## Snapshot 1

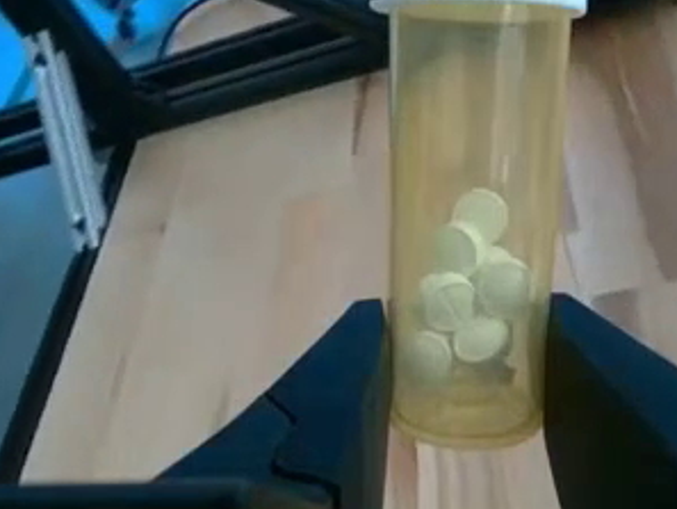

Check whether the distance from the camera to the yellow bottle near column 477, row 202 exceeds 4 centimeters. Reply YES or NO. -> YES
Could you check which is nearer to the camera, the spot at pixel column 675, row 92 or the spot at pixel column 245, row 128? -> the spot at pixel column 675, row 92
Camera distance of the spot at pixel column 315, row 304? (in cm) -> roughly 40.7 centimeters
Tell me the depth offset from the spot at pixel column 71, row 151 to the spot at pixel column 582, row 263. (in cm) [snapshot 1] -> roughly -16.9 centimeters
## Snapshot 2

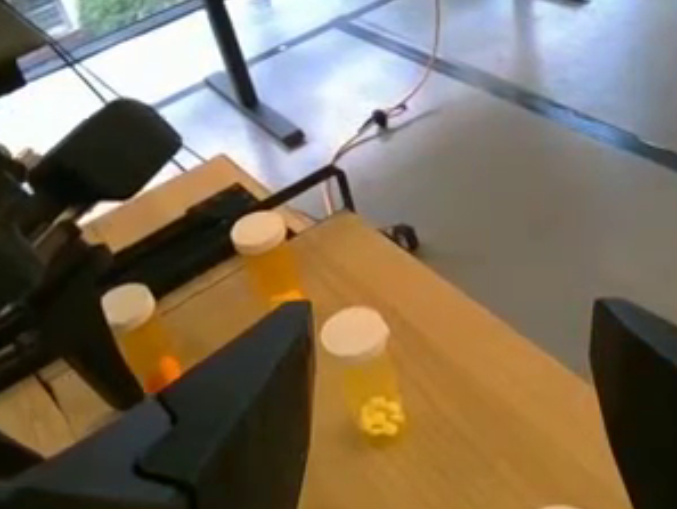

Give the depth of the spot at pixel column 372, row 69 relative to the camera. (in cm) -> roughly 283.1 centimeters
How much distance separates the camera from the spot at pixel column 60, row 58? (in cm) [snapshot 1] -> roughly 52.0 centimeters
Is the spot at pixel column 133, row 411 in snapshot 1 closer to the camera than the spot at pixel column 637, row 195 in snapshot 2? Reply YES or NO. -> YES
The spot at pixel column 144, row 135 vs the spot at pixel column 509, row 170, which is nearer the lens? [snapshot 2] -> the spot at pixel column 144, row 135
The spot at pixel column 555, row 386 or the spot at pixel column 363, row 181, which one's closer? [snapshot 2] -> the spot at pixel column 555, row 386
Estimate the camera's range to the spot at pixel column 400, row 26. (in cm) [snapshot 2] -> roughly 307.8 centimeters
